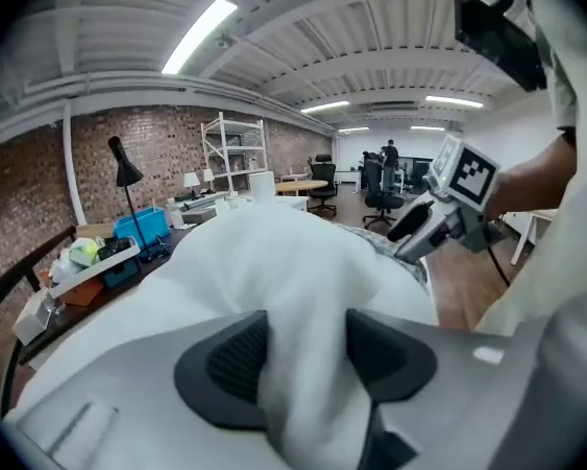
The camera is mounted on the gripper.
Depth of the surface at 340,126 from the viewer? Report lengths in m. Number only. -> 4.99
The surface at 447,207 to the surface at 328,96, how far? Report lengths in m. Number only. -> 4.85
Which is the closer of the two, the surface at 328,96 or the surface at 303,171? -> surface at 328,96
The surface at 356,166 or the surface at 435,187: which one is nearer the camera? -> surface at 435,187
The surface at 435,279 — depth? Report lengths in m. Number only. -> 1.23
